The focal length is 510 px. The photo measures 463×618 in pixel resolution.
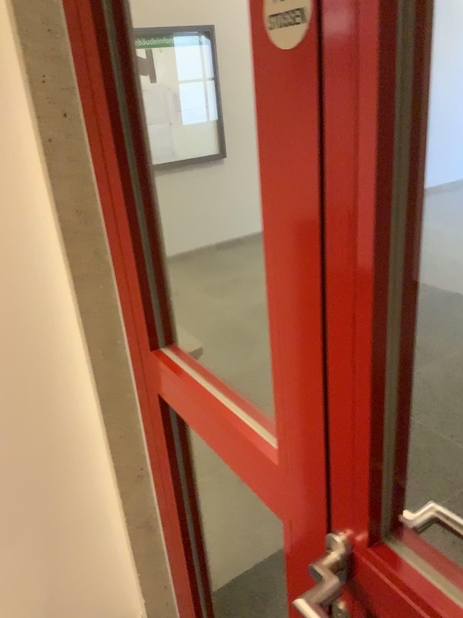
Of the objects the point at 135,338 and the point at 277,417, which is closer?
the point at 277,417

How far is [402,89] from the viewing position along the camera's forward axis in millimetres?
383

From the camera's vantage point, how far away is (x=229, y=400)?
80 cm

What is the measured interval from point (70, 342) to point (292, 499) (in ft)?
2.40

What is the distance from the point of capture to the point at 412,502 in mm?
2139

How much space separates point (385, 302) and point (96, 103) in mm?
603

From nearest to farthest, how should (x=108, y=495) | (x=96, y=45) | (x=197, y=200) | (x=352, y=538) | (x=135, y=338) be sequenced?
1. (x=352, y=538)
2. (x=96, y=45)
3. (x=135, y=338)
4. (x=197, y=200)
5. (x=108, y=495)

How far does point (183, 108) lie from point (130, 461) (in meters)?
0.83

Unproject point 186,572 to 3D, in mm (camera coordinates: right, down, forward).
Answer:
(-108, 652, 1246)

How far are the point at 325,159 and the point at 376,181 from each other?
0.15 feet

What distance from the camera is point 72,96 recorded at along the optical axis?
0.91 meters

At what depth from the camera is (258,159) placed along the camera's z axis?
1.61 ft

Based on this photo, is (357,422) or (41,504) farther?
(41,504)

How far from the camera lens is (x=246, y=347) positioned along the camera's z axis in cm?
147

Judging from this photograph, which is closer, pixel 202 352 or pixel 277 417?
pixel 277 417

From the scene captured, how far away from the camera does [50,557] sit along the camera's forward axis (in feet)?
4.42

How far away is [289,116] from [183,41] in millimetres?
812

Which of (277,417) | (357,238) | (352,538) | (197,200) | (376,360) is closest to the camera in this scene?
(357,238)

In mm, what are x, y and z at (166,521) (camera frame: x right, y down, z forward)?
(-155, 531, 1250)

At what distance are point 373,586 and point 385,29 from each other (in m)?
0.52

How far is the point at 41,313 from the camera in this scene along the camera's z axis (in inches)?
45.1

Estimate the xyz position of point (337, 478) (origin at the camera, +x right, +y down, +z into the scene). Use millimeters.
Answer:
(108, 178, 521)

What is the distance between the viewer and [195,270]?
1.34 meters
